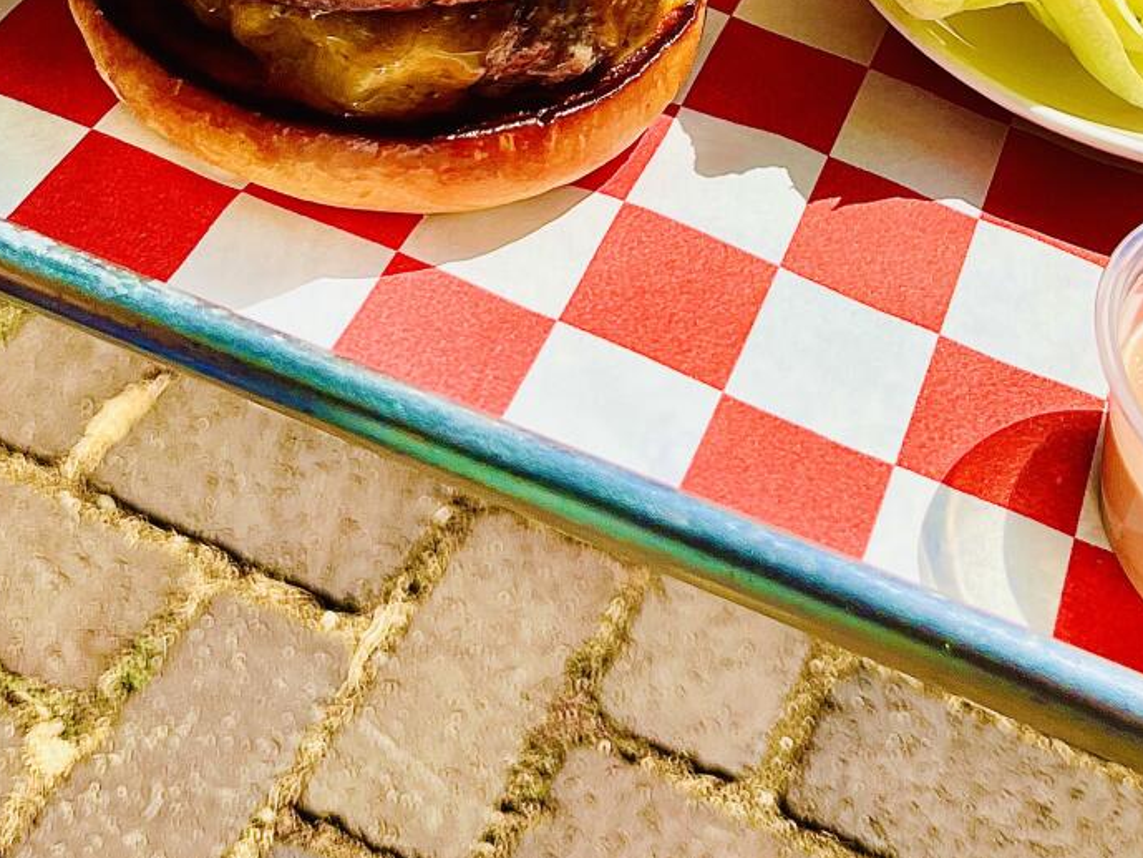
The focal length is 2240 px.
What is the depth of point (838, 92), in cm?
38.2
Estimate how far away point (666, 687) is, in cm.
42.9
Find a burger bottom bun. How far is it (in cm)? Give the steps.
Pixel: (397, 156)
Endpoints: (115, 92), (636, 133)
Span in the image = sqrt((636 - 115)**2 + (133 - 92)**2) = 523 px
Physical span ~ 7.8 cm
Distance from the camera = focal length * physical span / span in the image = 2240 * 7.8 / 523 = 33.4 cm
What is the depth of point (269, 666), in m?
0.42
